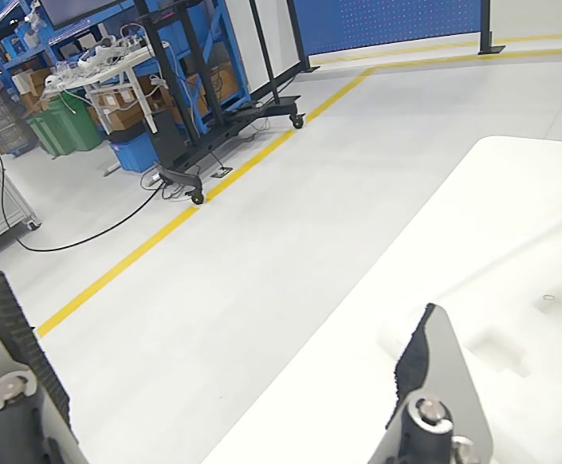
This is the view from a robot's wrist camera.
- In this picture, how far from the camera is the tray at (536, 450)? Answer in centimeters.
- ~29.9 centimeters.
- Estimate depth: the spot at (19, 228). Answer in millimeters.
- ~2697 millimeters.
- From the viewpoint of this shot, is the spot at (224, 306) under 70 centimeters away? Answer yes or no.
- No.
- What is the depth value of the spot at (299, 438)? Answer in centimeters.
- ~35.5 centimeters.
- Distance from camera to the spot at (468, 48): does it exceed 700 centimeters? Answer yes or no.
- No.
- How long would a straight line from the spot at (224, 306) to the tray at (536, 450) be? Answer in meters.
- ~1.256 meters.
